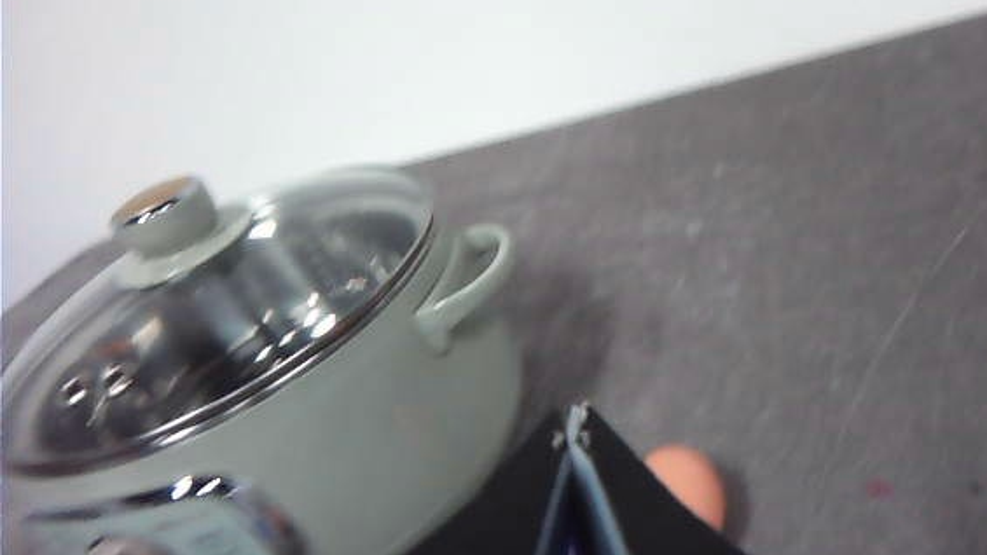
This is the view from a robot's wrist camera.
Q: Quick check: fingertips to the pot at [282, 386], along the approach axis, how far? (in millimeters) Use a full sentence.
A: Counting only the direction the gripper points, the pot at [282, 386] is ahead of the jaw tips by 158 mm.
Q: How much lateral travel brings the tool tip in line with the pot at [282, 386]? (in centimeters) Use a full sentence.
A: To line the gripper up with the pot at [282, 386], it needs to move 11 cm left.
